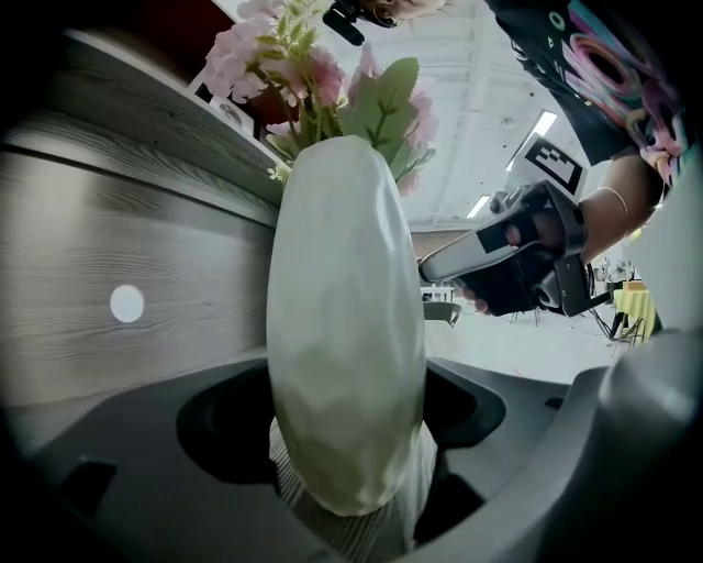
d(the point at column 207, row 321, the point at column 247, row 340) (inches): 4
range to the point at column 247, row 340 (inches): 13
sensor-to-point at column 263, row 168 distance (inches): 10
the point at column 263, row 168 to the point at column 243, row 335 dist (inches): 13
